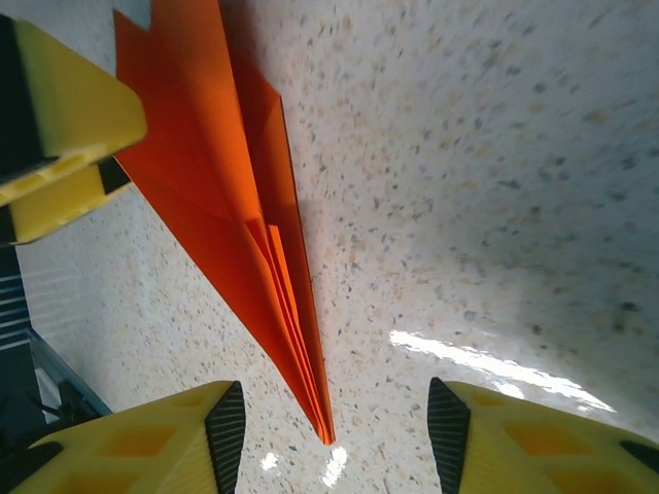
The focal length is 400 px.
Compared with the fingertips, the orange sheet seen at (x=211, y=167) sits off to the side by 5.2 centimeters to the left.
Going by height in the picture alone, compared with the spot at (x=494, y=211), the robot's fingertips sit lower.
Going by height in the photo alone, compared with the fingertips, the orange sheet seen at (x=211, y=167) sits higher.
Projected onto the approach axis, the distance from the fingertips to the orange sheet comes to 10.0 centimeters.
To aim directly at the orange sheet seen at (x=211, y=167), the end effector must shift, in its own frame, up.
